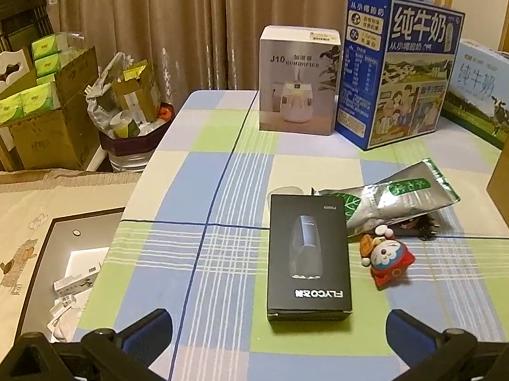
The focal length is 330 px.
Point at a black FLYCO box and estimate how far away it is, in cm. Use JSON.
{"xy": [309, 258], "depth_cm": 30.9}
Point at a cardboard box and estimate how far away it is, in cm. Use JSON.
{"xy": [401, 43], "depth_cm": 42.6}
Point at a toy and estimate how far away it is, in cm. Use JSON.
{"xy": [384, 254], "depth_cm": 34.1}
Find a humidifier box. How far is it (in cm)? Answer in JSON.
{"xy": [299, 59], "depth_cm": 48.3}
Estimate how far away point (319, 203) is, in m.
0.34
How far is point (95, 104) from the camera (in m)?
0.92
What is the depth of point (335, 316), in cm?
30.2
